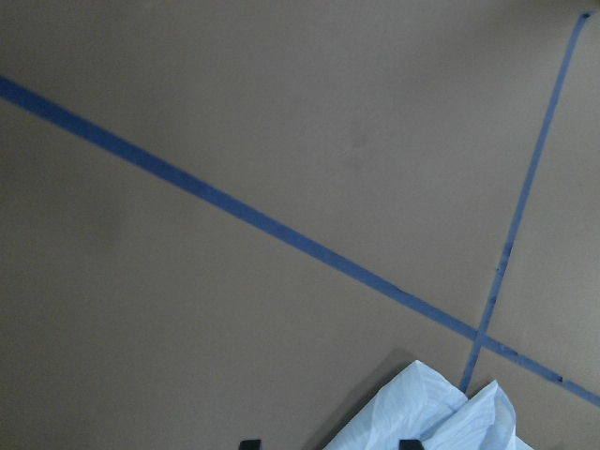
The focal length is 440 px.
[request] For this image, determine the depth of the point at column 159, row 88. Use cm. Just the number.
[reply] 23.5
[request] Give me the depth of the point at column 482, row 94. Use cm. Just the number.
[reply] 34.9
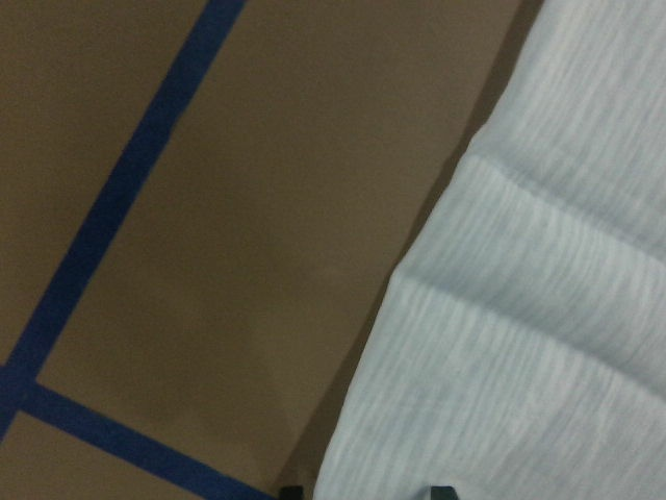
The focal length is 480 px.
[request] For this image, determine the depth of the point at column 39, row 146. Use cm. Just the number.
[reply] 14.2
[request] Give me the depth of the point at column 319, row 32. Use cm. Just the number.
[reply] 14.8
